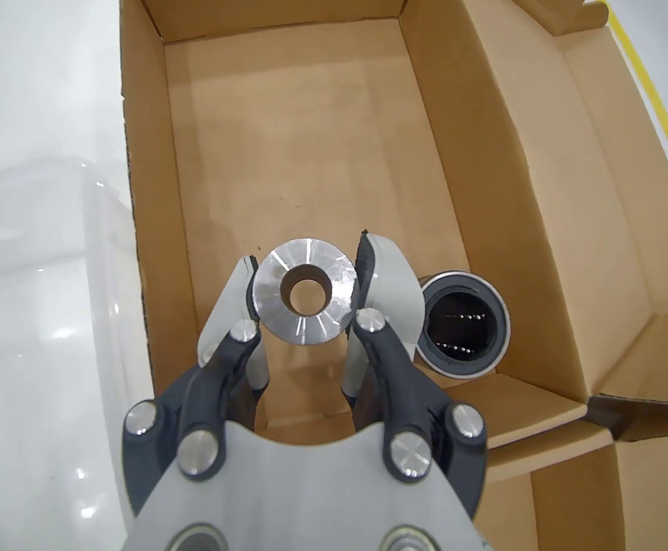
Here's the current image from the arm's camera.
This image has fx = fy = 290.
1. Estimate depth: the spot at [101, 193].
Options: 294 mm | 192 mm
192 mm
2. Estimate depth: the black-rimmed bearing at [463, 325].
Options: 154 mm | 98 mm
154 mm
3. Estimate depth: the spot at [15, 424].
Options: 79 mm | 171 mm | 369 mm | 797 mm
171 mm
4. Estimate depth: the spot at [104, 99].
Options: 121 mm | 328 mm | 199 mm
199 mm
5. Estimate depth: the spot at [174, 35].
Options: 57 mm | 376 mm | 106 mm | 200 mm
200 mm
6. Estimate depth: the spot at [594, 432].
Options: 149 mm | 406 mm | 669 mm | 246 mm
149 mm
